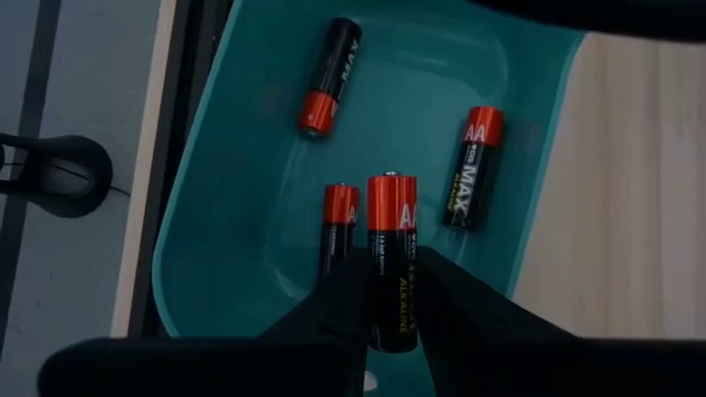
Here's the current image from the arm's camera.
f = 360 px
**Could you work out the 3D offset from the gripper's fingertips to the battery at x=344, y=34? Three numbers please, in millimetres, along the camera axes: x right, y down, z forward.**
(-14, -83, 27)

